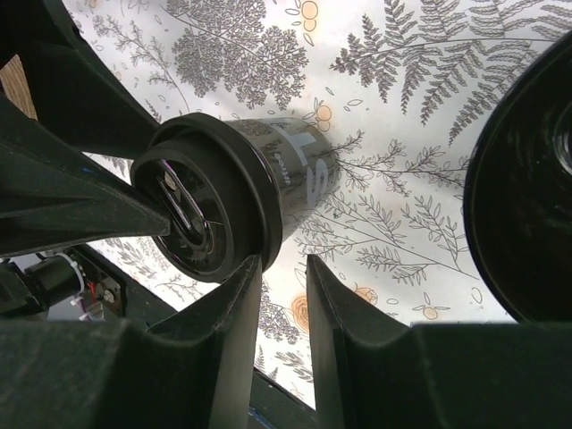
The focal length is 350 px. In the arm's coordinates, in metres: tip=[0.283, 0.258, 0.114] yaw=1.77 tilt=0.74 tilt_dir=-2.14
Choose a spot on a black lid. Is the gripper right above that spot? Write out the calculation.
Black lid: at (185, 172)
Going straight down, the gripper lands at: (372, 198)
Offset right in the picture ≈ -0.043 m
Offset up in the picture ≈ 0.035 m
Picture right, in the arm's axes = (cos(yaw), sin(yaw)) = (cos(1.77), sin(1.77)) = (-0.198, 0.980)
Picture up, in the arm's axes = (-sin(yaw), cos(yaw)) = (-0.980, -0.198)
Move = offset right × picture right + offset up × picture up = -0.043 × (-0.198, 0.980) + 0.035 × (-0.980, -0.198) = (-0.026, -0.049) m
New position = tip + move = (0.283, 0.258) + (-0.026, -0.049) = (0.257, 0.209) m
Length of the move = √((-0.026)² + (-0.049)²) = 0.055 m
Lined up (within 0.02 m)? 0.055 ≥ 0.02, so no
